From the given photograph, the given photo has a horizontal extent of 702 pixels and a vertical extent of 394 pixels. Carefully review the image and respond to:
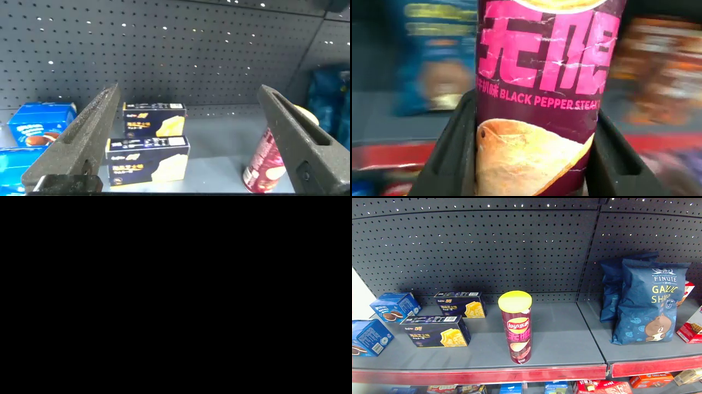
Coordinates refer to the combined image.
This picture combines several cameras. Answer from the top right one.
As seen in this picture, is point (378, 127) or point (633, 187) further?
point (378, 127)

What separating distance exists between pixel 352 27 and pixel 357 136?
0.310m

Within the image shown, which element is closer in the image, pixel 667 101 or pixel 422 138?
pixel 422 138

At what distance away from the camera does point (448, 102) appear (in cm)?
41.9

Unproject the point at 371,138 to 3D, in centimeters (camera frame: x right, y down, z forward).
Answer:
(-25.4, 6.7, 39.3)

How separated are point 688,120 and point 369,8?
78.3 cm

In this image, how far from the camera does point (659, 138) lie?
577 millimetres

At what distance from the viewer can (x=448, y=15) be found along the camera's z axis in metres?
0.368

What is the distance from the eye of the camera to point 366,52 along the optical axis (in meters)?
0.531

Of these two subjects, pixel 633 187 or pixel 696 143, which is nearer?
pixel 633 187

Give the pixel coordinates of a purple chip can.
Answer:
[553,60]

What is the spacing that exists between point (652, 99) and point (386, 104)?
51.7 cm

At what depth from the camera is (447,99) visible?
1.363ft

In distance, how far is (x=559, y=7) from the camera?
74 mm

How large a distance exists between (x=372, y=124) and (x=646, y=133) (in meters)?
0.548

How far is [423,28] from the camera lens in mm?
364

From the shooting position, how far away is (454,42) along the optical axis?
38.2 centimetres

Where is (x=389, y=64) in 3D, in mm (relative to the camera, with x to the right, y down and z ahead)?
(-296, -73, 524)
